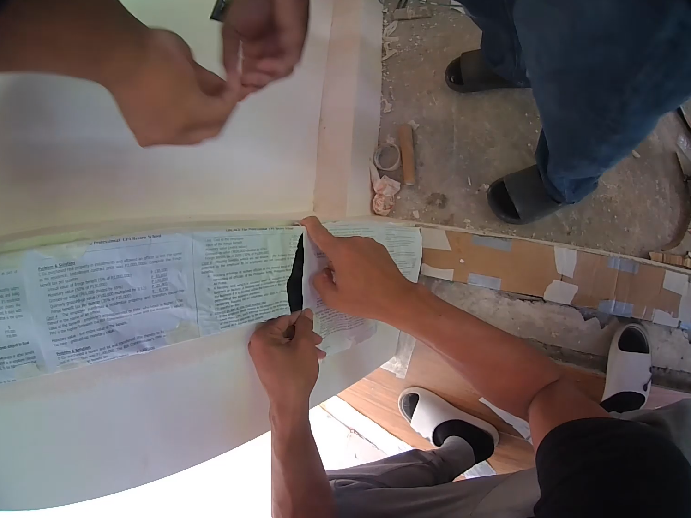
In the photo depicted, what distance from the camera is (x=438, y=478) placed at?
0.37 m

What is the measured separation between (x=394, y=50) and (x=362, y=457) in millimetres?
1310

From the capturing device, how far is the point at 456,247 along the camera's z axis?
1.759 feet

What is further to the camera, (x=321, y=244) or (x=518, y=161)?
(x=518, y=161)

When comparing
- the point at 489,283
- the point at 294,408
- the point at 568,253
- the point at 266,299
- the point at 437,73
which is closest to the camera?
the point at 294,408

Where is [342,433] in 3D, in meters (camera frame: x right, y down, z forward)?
(-0.009, 0.557, 0.783)

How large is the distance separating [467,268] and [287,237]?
0.37 metres

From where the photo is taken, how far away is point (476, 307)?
22.64 inches

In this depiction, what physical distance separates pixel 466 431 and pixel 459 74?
2.816 feet

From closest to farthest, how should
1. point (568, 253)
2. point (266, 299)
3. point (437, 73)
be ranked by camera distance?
point (266, 299) → point (568, 253) → point (437, 73)

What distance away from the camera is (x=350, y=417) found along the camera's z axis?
2.520ft

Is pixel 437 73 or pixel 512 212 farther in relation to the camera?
pixel 437 73

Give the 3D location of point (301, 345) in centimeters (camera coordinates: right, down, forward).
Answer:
(-4.8, 9.3, 29.6)

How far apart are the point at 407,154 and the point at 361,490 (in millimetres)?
771

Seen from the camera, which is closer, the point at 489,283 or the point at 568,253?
the point at 568,253

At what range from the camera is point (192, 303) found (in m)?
0.23

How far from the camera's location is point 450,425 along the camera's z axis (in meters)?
0.51

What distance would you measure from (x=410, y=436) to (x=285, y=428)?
0.55 meters

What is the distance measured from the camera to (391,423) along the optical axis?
0.67 m

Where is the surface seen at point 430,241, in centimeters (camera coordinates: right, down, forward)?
(17.6, -3.8, 57.2)

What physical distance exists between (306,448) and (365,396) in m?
0.51

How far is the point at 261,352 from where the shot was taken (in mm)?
286

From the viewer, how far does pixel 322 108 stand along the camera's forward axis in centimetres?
75.5
